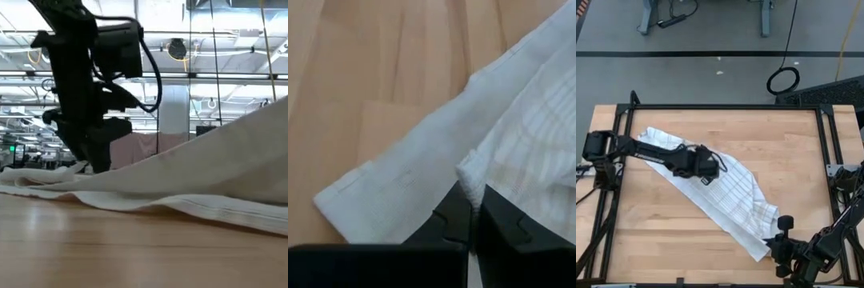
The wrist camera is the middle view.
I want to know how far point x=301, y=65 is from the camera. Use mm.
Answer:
201
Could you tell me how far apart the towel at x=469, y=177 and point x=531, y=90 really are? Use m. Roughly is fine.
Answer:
0.19
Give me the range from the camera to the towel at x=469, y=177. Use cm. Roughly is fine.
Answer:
9
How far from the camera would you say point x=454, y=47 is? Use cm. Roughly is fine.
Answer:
26
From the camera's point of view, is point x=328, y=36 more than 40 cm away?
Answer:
No
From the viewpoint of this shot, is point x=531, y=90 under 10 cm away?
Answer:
No
